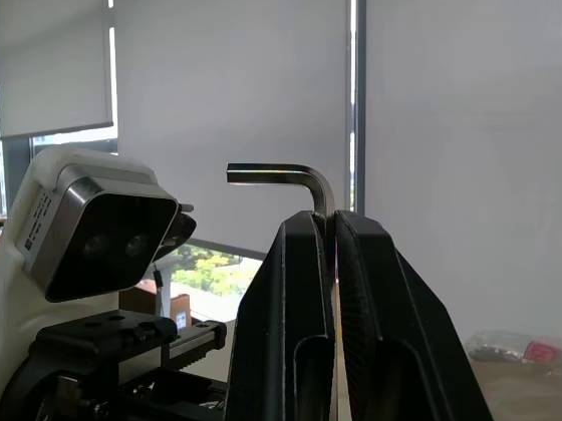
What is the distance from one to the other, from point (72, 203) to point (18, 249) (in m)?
0.03

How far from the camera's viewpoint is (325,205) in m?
0.10

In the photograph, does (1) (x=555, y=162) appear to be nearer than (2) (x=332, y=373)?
No

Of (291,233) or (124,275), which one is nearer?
(291,233)

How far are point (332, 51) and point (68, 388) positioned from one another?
2.622 ft

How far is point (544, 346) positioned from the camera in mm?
573

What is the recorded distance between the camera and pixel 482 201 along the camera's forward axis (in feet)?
2.16

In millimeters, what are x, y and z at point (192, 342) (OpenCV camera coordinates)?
(-37, 55, 163)

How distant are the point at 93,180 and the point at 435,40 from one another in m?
0.71

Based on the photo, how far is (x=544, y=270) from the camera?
23.79 inches

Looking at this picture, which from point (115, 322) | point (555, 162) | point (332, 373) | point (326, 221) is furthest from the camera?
point (555, 162)

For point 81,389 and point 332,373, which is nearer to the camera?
point 332,373

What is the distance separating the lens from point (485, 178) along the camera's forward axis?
0.65m

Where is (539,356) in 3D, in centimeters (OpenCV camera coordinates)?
(35.4, 20.0, 54.3)

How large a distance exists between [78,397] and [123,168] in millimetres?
71

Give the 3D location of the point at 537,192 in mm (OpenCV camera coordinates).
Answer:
(393, -27, 607)

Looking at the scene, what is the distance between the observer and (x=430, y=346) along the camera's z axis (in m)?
0.06

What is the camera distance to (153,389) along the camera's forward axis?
136mm

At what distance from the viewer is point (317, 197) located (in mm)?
106

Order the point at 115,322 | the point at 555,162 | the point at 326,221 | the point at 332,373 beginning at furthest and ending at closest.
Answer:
1. the point at 555,162
2. the point at 115,322
3. the point at 326,221
4. the point at 332,373

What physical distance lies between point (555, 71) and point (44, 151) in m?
0.68

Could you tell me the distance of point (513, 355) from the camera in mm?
554

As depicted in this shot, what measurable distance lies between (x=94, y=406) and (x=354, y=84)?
2.511ft
